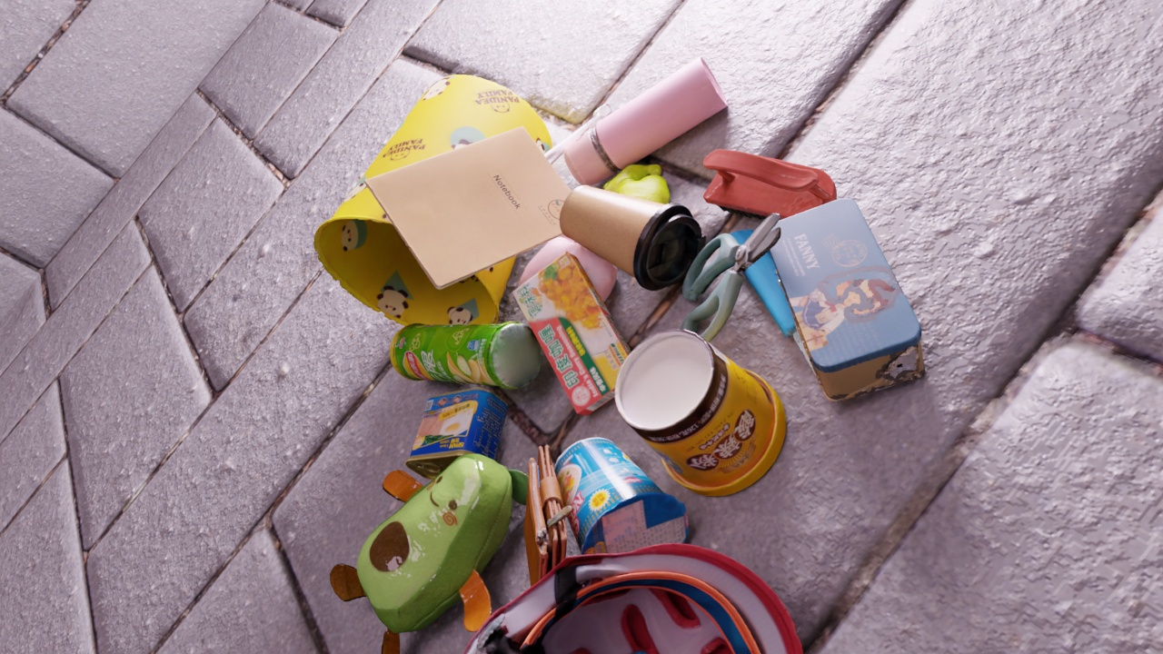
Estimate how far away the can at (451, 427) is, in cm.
91.5
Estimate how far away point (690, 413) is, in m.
0.652
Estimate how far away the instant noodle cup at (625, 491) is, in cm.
73.0
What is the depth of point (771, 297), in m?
0.759
